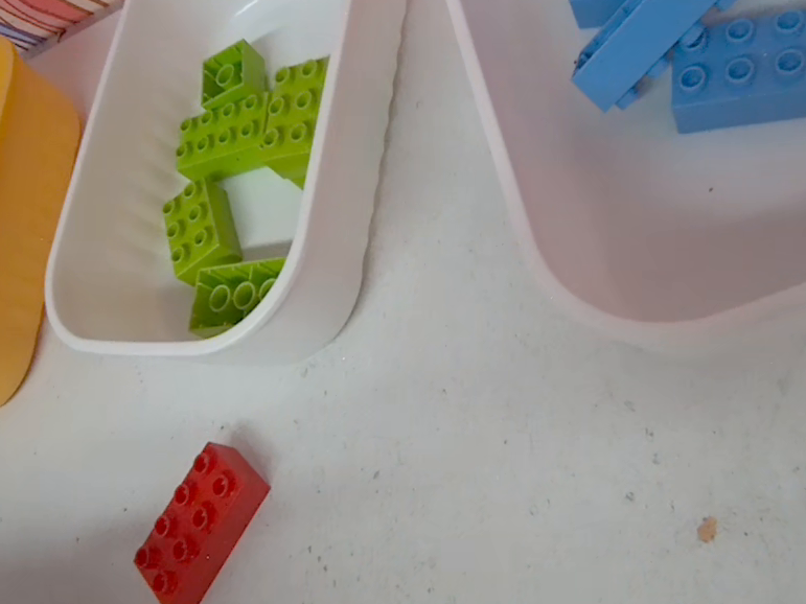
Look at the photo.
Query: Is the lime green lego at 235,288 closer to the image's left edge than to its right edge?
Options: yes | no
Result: yes
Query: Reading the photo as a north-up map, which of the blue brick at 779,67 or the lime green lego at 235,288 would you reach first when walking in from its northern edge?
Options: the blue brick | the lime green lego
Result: the blue brick
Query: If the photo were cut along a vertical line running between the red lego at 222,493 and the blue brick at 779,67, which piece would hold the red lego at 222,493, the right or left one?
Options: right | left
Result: left
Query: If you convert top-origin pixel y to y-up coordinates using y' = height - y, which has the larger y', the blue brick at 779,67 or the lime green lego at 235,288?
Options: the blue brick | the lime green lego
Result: the blue brick
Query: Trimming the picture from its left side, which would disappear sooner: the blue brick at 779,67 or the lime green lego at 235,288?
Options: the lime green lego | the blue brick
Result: the lime green lego
